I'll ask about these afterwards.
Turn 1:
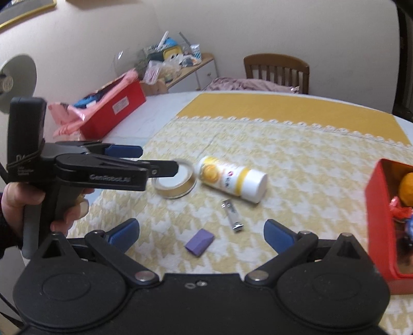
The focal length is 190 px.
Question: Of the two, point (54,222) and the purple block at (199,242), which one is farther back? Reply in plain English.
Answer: Measured from the camera, the farther of point (54,222) and the purple block at (199,242) is the purple block at (199,242).

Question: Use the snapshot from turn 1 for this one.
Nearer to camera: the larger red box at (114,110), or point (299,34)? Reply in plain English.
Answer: Comparing the larger red box at (114,110) and point (299,34), the smaller distance from the camera belongs to the larger red box at (114,110).

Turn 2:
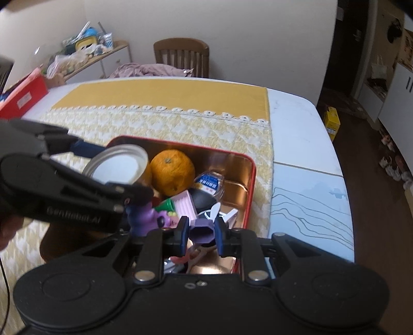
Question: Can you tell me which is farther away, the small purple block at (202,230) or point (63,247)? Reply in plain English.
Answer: Of the pair the small purple block at (202,230) and point (63,247), the one farther out is point (63,247).

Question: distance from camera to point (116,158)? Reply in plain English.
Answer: From the look of it, point (116,158) is 19.8cm from the camera.

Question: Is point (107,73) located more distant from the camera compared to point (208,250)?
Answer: Yes

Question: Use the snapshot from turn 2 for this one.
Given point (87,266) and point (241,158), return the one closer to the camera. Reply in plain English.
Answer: Depth-wise, of point (87,266) and point (241,158), the nearer is point (87,266).

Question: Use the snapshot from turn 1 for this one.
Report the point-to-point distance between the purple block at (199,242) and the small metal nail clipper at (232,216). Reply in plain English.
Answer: The direct distance between the purple block at (199,242) and the small metal nail clipper at (232,216) works out to 6.1cm.

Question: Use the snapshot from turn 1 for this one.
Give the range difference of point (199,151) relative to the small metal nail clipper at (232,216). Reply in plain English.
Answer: Measured from the camera, point (199,151) sits behind the small metal nail clipper at (232,216) by 13.7cm.

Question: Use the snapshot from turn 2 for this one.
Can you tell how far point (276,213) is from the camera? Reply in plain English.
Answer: The camera sees point (276,213) at a depth of 22.8cm.

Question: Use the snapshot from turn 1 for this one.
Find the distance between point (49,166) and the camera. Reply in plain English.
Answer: Point (49,166) is at a depth of 12.9cm.

